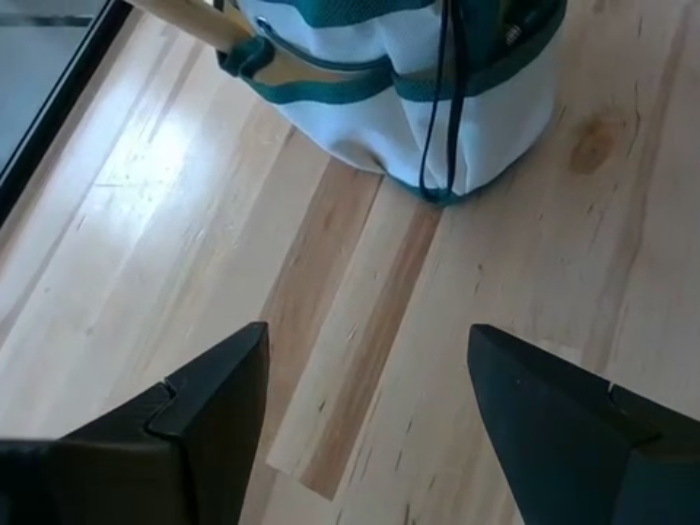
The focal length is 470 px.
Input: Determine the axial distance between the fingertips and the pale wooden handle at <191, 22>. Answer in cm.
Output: 14.9 cm
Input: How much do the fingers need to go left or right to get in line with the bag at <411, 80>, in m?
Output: 0.025 m to the right
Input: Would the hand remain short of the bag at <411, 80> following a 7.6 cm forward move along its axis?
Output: Yes
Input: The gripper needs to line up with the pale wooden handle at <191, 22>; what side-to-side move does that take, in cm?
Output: 7.2 cm to the left
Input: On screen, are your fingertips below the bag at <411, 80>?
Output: Yes
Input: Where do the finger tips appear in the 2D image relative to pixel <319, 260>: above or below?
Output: Below
